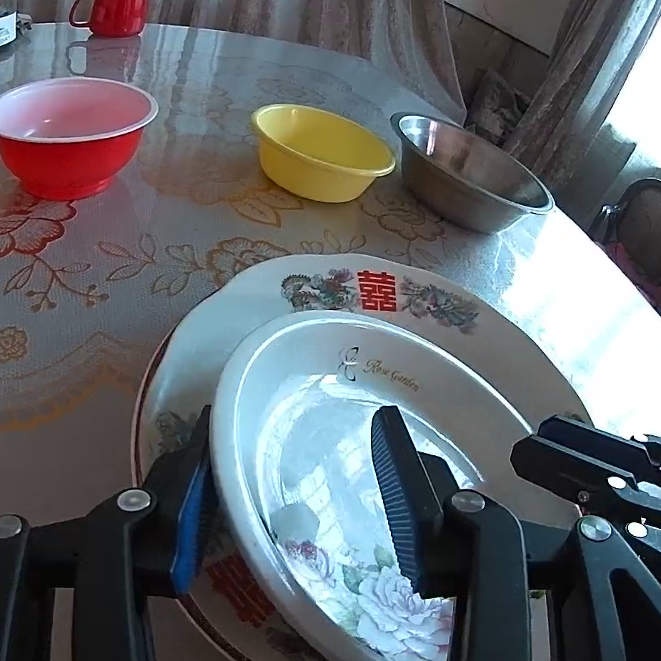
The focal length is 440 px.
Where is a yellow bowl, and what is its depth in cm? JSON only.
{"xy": [326, 148], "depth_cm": 36.5}
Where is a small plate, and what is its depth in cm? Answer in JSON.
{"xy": [302, 386], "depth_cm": 14.6}
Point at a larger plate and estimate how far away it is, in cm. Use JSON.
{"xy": [226, 602], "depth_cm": 8.4}
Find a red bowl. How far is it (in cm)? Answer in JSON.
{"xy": [56, 148], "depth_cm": 19.9}
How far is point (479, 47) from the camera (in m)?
2.18
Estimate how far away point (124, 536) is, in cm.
6.5
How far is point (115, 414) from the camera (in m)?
0.16
